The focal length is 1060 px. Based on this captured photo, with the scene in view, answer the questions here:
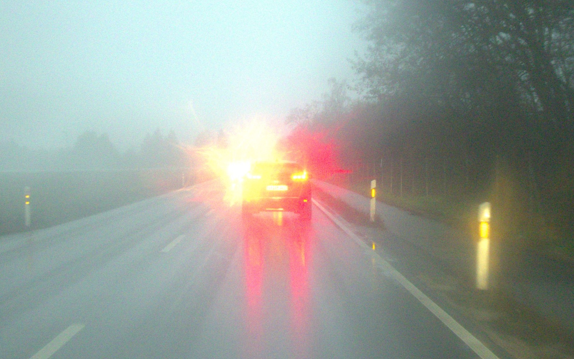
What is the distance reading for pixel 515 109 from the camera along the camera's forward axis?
99.1ft

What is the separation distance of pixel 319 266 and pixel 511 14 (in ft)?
24.5

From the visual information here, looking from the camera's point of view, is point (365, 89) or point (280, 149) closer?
point (280, 149)

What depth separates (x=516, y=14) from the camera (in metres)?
25.0

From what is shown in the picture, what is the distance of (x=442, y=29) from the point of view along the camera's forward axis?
29812 millimetres

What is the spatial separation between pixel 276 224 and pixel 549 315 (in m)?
14.9

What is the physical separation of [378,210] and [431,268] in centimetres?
1393

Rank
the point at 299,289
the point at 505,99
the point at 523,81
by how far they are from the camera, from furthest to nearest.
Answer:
the point at 505,99, the point at 523,81, the point at 299,289

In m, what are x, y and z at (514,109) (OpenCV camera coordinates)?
(6.43, -1.96, 30.01)

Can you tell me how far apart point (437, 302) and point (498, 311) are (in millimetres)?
899

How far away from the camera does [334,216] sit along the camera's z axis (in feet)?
83.3

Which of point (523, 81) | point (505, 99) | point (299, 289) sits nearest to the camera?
point (299, 289)

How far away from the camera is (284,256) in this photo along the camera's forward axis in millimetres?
25550

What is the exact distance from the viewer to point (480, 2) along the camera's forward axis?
26.4 metres

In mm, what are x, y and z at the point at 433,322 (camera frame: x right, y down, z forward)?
(1438, 1397, 10463)

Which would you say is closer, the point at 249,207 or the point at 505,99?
the point at 249,207

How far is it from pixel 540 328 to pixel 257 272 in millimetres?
15553

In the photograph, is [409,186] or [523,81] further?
[523,81]

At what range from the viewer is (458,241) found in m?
12.9

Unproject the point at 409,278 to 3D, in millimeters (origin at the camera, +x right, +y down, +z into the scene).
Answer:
(1580, 1275, 13733)

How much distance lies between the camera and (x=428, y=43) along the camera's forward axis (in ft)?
98.3

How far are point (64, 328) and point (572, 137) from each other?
74.1 ft

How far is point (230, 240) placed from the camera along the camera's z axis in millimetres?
25461
